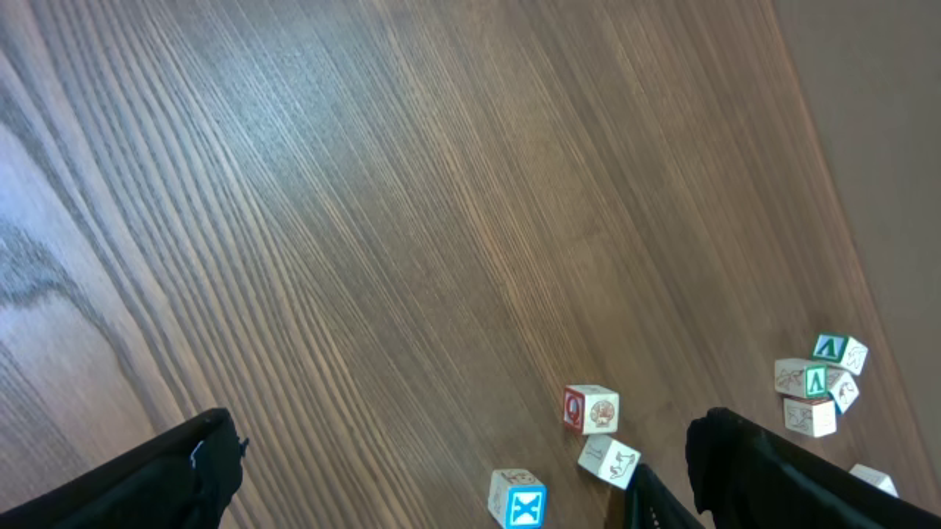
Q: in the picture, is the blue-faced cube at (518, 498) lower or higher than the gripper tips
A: Lower.
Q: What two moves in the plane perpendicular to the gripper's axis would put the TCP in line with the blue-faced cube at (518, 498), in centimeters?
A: 3.3 cm right, then 21.7 cm down.
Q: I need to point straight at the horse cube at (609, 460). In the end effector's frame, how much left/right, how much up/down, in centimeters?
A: 10.4 cm right, then 21.5 cm down.
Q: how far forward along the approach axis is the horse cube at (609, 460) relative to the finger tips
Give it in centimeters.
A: 18.4 cm.
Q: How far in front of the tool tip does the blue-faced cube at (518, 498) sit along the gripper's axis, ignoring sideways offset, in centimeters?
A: 15.3 cm.
